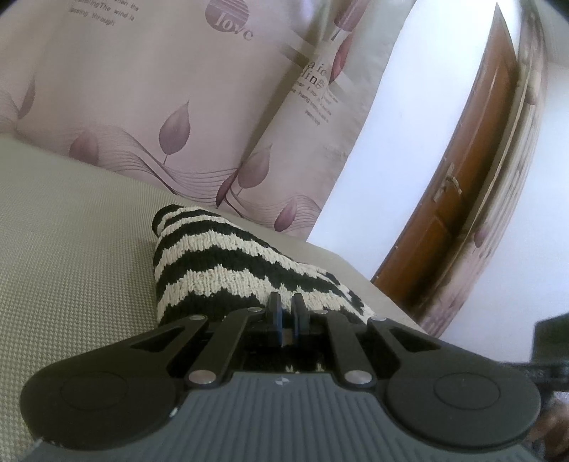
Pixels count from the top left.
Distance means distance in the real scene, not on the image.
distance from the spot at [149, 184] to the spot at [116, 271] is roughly 273 millimetres
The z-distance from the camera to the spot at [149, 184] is 398 millimetres.
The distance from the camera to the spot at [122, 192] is 316 millimetres.
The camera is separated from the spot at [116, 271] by 169 millimetres.
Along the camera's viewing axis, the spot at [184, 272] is 140 millimetres out.
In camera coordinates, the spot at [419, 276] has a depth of 1154 millimetres.
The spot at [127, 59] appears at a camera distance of 277 millimetres.
